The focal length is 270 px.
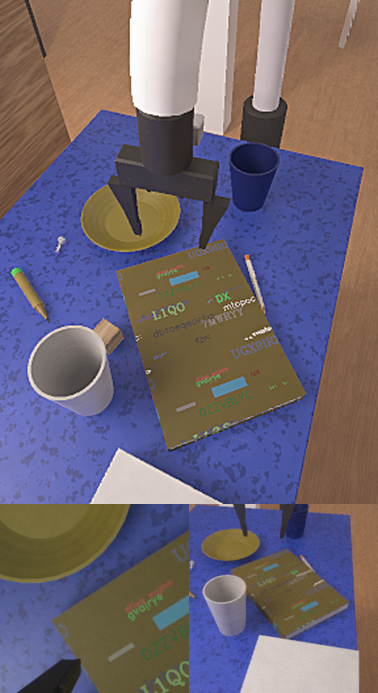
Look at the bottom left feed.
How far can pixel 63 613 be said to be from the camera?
220 mm

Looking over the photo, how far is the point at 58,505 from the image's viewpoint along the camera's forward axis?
22.4 centimetres

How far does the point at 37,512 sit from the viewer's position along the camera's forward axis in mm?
229

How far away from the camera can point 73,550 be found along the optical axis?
0.215m

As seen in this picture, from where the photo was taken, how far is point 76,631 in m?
0.220

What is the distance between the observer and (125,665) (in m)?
0.216
